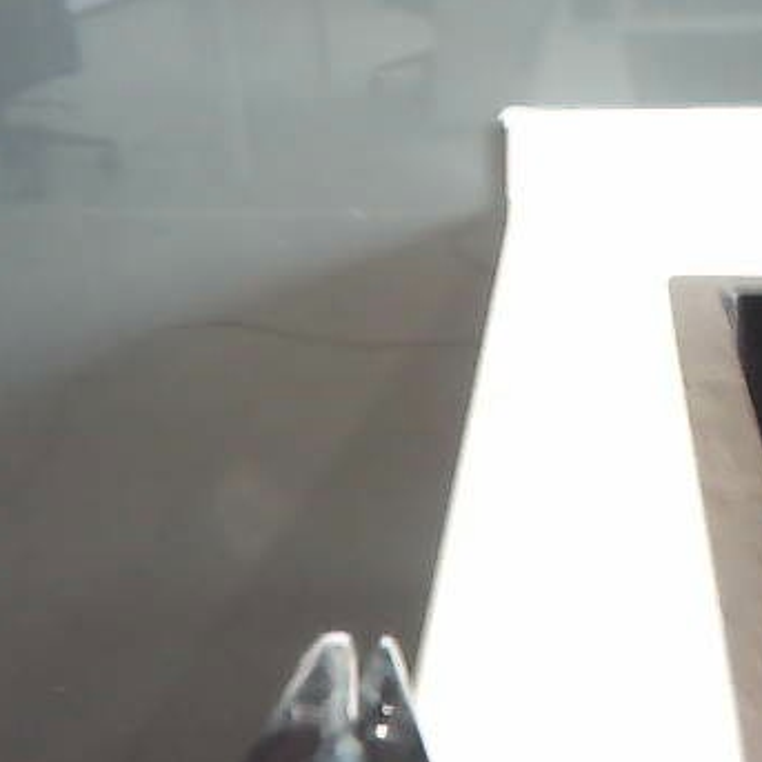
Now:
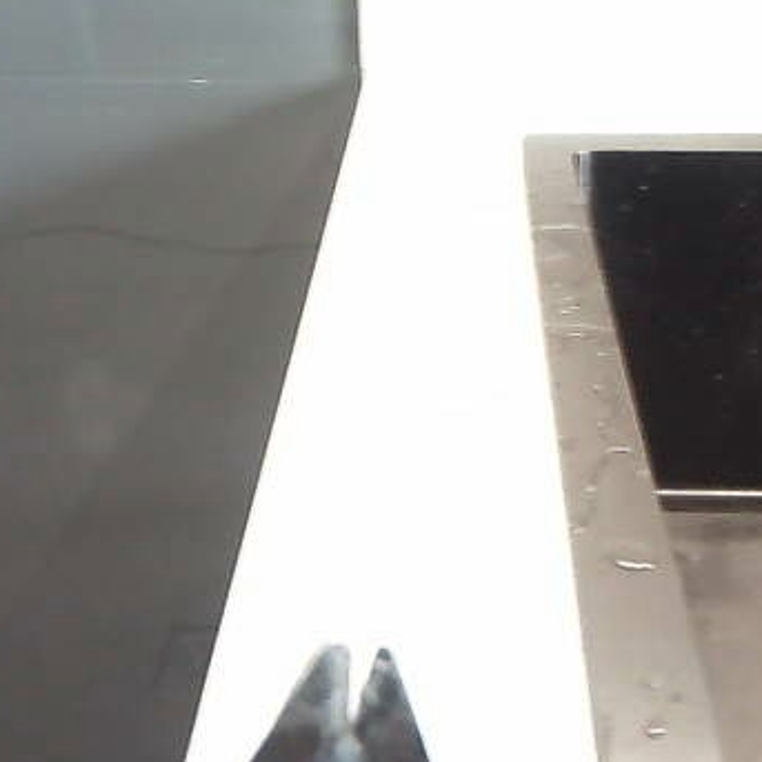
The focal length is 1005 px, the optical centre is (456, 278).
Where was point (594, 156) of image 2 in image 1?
[742, 299]
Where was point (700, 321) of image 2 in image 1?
out of view
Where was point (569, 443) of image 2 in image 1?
[734, 615]
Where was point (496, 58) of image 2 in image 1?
[641, 193]
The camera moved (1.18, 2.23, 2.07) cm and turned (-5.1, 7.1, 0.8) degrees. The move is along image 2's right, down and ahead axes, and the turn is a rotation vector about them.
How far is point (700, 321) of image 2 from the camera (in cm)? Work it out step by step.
Same point in image 1: out of view, so can't triangulate
Estimated depth ≈ 53.6 cm
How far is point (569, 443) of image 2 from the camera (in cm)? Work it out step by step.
Same point in image 1: (734, 615)
Lens distortion: small
With the camera's turn undone = (734, 615) rotated by (5.1, -7.1, -0.8) degrees = (602, 508)
Shift in y = 508 - 443 = 65 px
Pixels from centre = 508 - 278 = 230 px
Depth = (focal length · move down - pixels from centre · move ahead) / shift = (1005 · 2.23 - 230 · 2.07) / 65 = (2241.15 - 476.1) / 65 = 1765.05 / 65 = 27.2 cm
